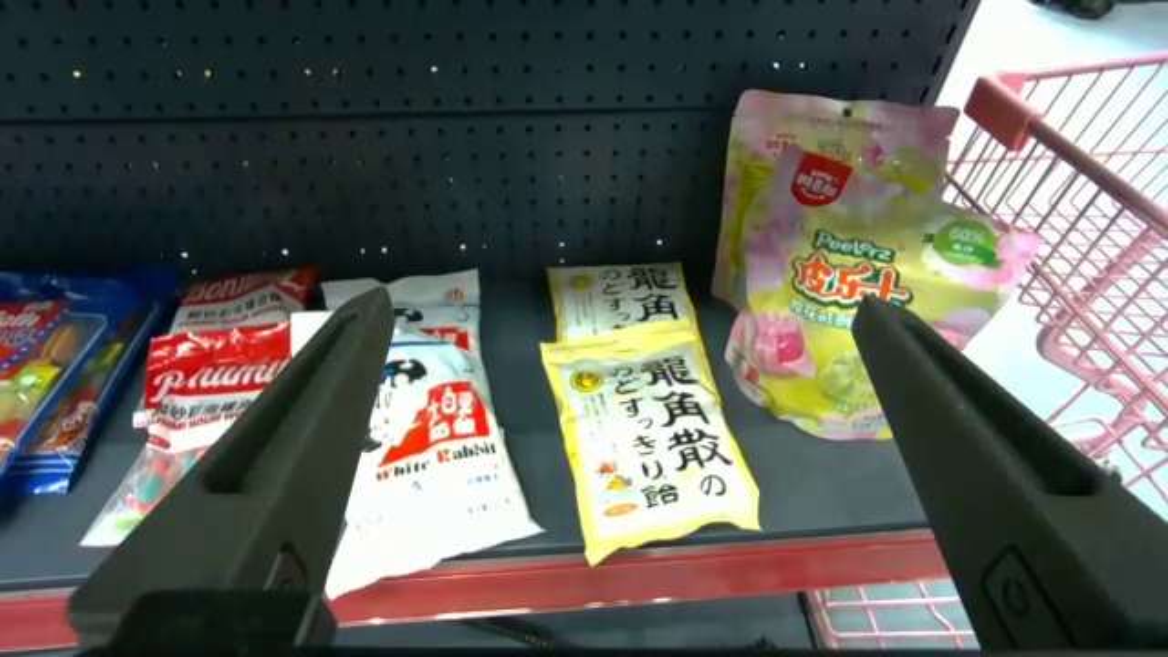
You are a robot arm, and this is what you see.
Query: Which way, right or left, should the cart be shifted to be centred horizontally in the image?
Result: left
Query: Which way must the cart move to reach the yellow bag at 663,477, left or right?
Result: left
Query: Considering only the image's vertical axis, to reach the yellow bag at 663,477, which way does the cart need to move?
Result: down
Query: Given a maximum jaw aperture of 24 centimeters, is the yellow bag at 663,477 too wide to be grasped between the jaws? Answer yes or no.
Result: No
